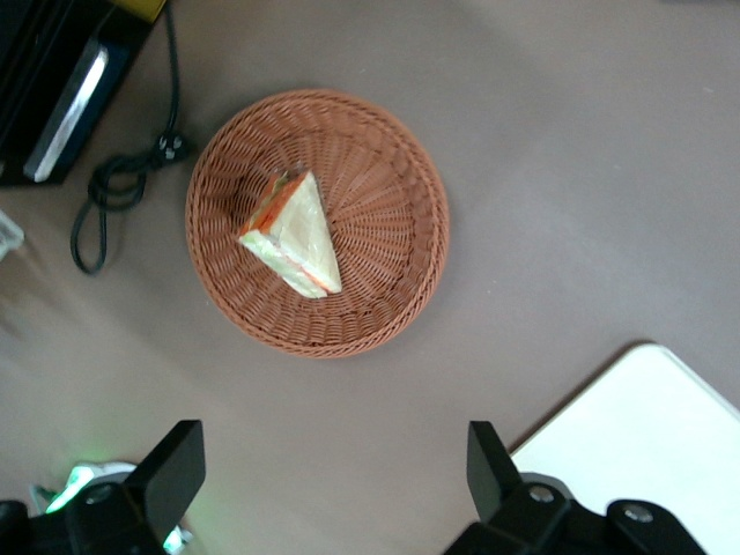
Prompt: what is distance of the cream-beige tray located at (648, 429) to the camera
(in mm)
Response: 565

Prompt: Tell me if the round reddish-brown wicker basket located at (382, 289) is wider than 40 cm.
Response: no

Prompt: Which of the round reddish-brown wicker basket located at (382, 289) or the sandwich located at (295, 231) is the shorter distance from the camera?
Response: sandwich

